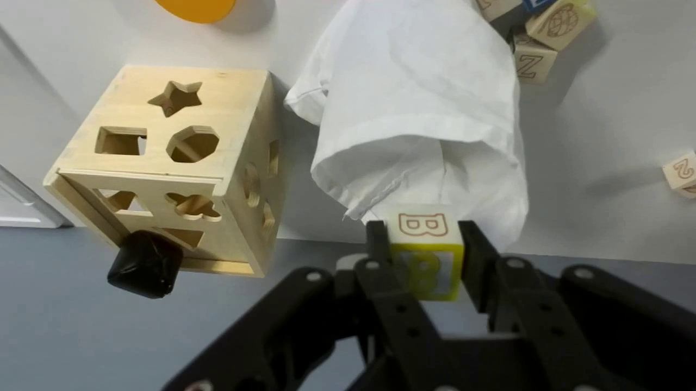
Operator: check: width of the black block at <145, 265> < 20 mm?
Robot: No.
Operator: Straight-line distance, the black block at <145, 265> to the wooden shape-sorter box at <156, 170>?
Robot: 97 mm.
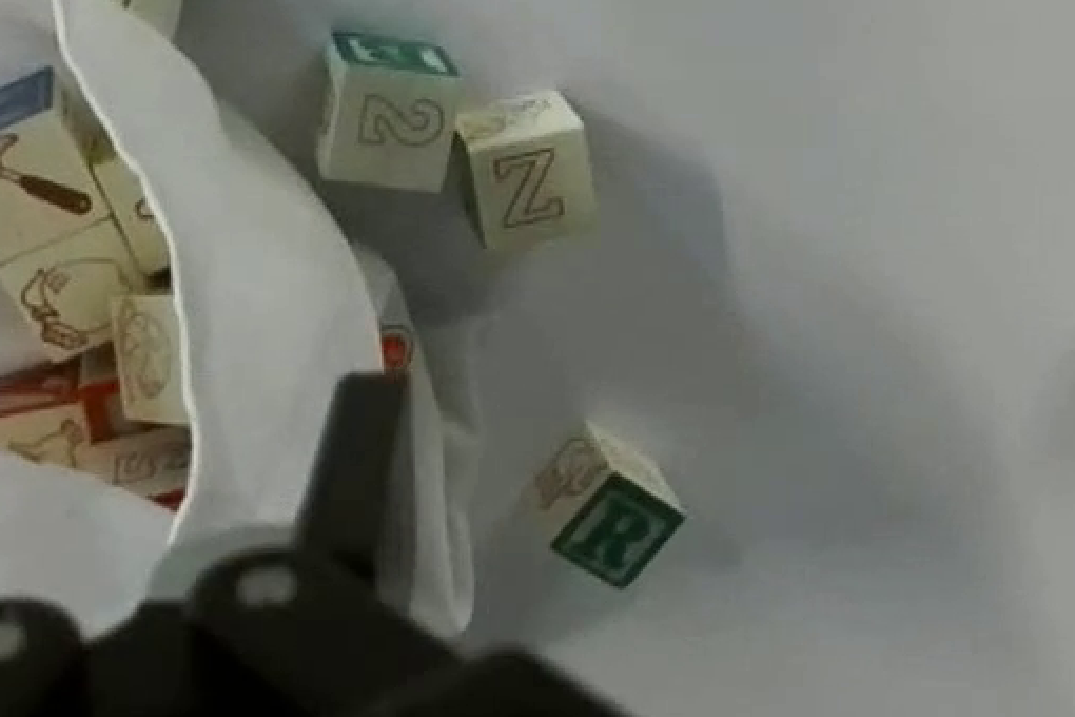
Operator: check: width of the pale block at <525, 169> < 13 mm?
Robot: No.
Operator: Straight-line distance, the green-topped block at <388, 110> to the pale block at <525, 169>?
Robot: 38 mm.
